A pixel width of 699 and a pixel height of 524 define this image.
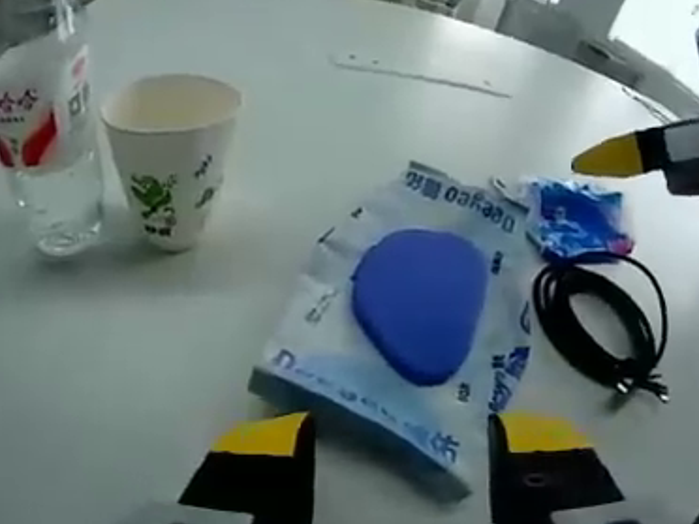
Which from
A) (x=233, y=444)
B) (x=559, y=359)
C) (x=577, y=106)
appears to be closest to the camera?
(x=233, y=444)

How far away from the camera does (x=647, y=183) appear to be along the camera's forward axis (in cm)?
48.7

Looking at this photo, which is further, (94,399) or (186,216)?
(186,216)

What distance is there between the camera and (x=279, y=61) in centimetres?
43.5

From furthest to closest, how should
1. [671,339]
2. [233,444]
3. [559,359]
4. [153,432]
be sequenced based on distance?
[671,339], [559,359], [153,432], [233,444]

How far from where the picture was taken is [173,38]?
0.437 meters

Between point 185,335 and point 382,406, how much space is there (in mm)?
99

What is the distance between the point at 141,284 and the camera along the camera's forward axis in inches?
7.59

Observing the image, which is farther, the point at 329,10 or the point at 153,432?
the point at 329,10

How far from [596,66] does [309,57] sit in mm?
2264

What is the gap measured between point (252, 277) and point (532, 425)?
0.161 m

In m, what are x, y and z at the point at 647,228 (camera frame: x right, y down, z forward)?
(0.354, -0.038, 0.376)

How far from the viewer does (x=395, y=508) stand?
5.70 inches

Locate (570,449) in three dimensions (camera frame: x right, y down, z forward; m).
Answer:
(0.054, 0.048, 0.080)

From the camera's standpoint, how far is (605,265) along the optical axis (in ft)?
0.981

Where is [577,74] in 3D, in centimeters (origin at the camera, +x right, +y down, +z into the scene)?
(69.8, -59.0, 98.7)

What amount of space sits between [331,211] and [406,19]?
2.494 ft

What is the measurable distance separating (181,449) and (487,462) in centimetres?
13.9

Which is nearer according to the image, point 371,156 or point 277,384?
point 277,384

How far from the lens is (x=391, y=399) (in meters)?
0.168

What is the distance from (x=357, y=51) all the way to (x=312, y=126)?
0.263 metres

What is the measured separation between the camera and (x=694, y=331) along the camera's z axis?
0.264 metres

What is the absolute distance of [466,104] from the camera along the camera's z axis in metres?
0.472
